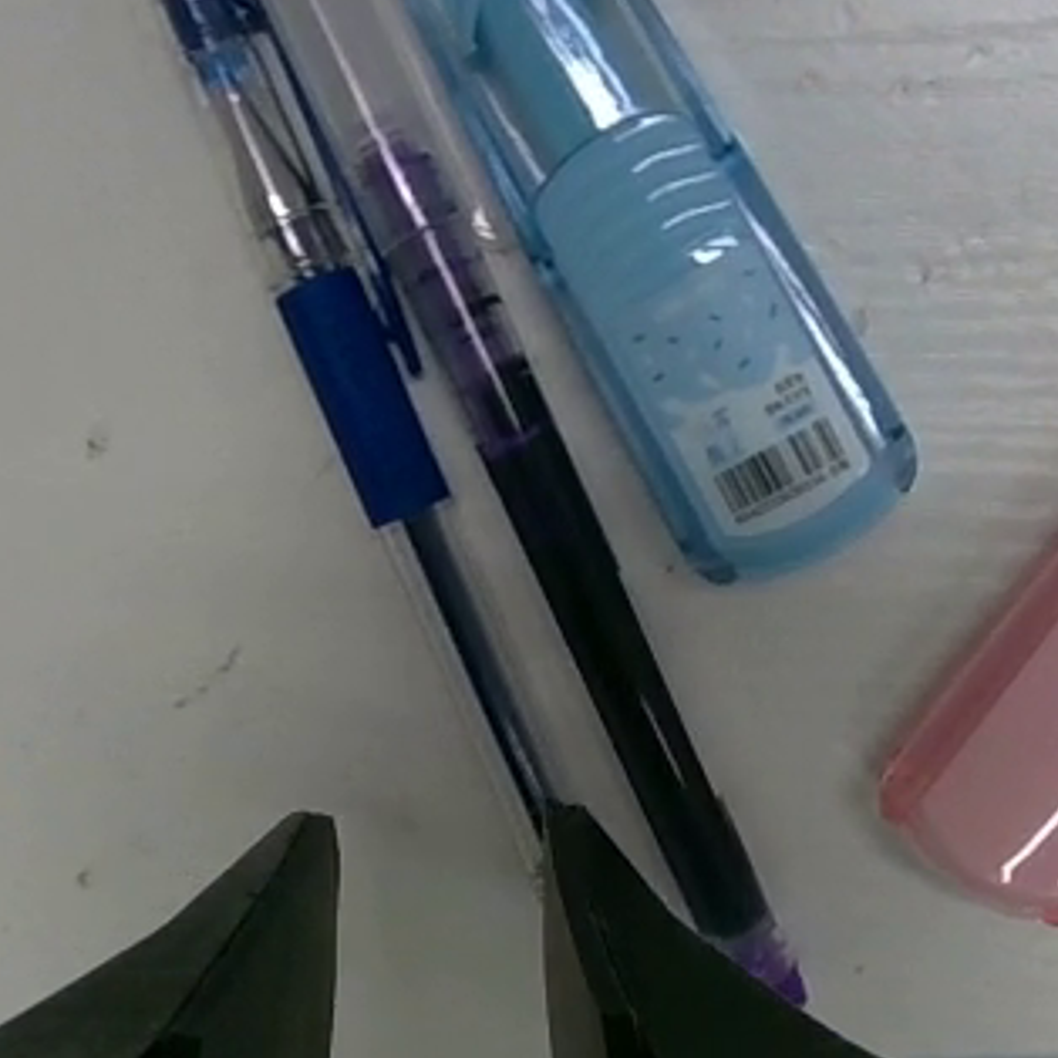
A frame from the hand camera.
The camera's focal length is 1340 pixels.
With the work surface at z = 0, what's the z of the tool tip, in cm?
2.3 cm
